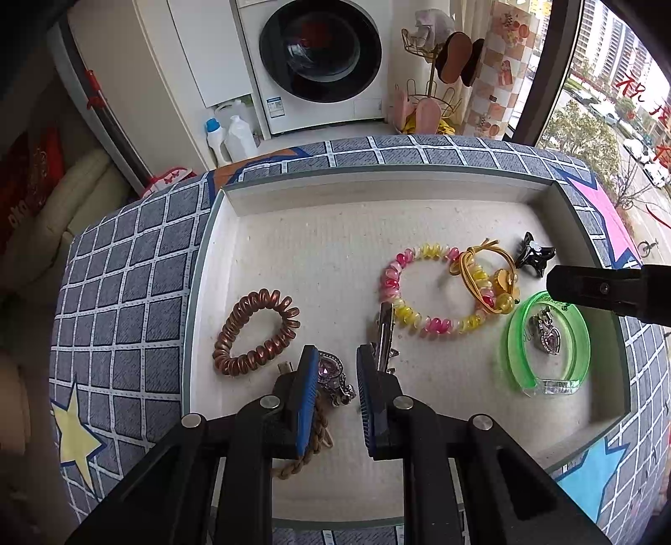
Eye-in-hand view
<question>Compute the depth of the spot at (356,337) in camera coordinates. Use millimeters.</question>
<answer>150 millimetres</answer>
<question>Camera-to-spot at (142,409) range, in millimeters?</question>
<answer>137 millimetres</answer>
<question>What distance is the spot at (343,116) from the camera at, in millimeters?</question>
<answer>1075 millimetres</answer>
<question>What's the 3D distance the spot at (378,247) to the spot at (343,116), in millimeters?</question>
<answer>1209 millimetres</answer>
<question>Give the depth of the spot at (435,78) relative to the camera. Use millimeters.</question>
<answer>869 millimetres</answer>
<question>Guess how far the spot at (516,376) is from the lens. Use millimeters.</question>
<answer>126 millimetres</answer>
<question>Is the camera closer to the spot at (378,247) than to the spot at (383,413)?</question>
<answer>no</answer>
